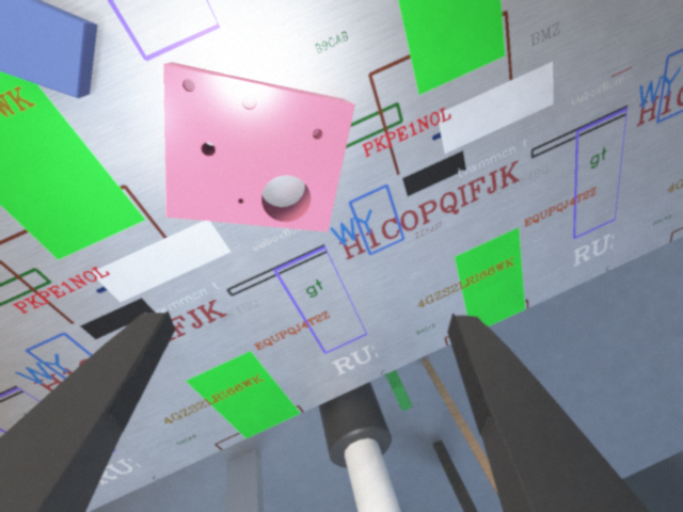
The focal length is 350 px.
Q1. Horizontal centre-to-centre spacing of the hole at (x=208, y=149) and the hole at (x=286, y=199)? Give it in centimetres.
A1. 6.3

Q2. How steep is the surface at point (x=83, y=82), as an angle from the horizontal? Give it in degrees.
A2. 89

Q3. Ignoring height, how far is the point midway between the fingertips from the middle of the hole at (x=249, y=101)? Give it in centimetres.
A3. 5.0

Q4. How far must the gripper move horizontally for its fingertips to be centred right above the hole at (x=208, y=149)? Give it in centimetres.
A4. 4.6

